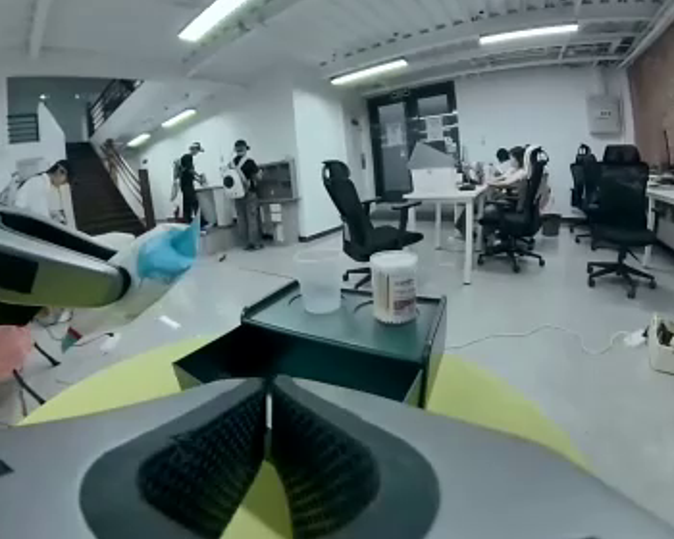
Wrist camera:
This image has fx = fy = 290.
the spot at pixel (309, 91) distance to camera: 14.2 feet
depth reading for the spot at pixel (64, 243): 0.5 feet
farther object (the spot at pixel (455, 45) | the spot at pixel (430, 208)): the spot at pixel (430, 208)
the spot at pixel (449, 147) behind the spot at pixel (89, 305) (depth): 12.4 feet
